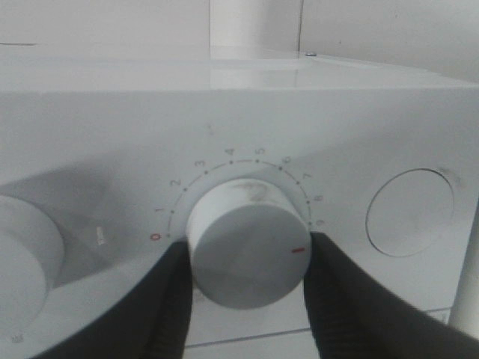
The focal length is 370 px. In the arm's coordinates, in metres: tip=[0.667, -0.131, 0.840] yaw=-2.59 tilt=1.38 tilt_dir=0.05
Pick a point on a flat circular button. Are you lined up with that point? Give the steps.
Flat circular button: pixel (409, 212)
Going straight down, the gripper lands at: (255, 292)
Gap right in the picture ~ -0.001 m
Gap up in the picture ~ 0.025 m
Picture right, in the arm's axes = (cos(yaw), sin(yaw)) = (cos(-2.59), sin(-2.59)) = (-0.852, -0.524)
Picture up, in the arm's axes = (-sin(yaw), cos(yaw)) = (0.524, -0.852)
Move = gap right * picture right + gap up * picture up = -0.001 * (-0.852, -0.524) + 0.025 * (0.524, -0.852) = (0.014, -0.021) m
Target = tip + move = (0.667, -0.131) + (0.014, -0.021) = (0.681, -0.152) m
Distance to move = sqrt(0.014**2 + (-0.021)**2) = 0.025 m
Lined up (within 0.02 m)? 0.025 >= 0.02, so no
